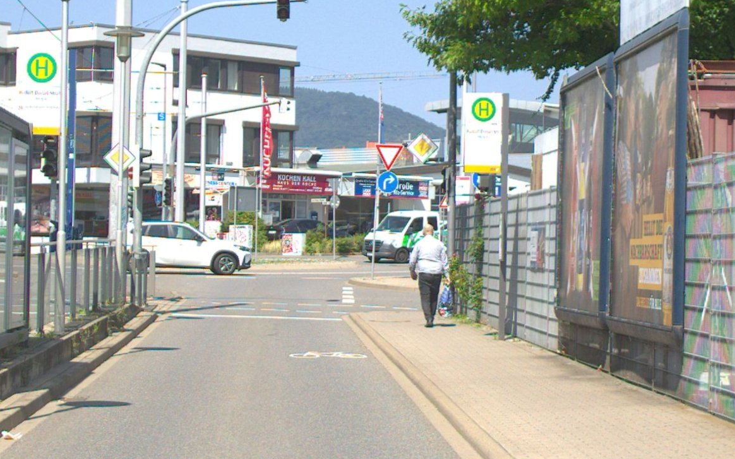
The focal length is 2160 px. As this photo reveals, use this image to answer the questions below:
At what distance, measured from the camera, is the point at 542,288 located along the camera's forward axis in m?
30.2

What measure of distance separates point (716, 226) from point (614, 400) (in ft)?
6.44

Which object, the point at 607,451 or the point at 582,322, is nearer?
the point at 607,451

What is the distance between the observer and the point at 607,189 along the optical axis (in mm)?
24002

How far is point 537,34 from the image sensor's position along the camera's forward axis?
1526 inches

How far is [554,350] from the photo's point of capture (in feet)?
86.8

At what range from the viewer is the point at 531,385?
68.3 feet

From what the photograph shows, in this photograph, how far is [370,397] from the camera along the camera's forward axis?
20.2 metres

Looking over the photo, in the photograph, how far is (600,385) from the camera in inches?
810

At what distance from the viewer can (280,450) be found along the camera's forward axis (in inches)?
603

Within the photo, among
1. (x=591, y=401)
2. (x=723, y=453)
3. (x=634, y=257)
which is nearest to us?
(x=723, y=453)

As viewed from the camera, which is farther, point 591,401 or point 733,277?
point 591,401

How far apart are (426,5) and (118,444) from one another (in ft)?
73.5

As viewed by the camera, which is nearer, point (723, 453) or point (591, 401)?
point (723, 453)

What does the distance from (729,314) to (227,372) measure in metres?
7.64

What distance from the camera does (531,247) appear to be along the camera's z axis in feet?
105

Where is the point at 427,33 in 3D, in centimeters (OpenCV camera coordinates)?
(104, -340, 3773)

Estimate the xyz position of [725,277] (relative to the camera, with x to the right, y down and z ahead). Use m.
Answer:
(2.91, 0.39, 17.72)

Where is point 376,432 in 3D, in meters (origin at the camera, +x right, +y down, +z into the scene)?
(0.07, 1.57, 16.83)

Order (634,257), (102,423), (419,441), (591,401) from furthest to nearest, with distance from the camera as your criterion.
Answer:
1. (634,257)
2. (591,401)
3. (102,423)
4. (419,441)

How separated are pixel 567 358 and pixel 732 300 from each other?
7755 mm

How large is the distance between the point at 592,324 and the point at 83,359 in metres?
5.95

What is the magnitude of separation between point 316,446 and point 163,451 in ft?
3.75
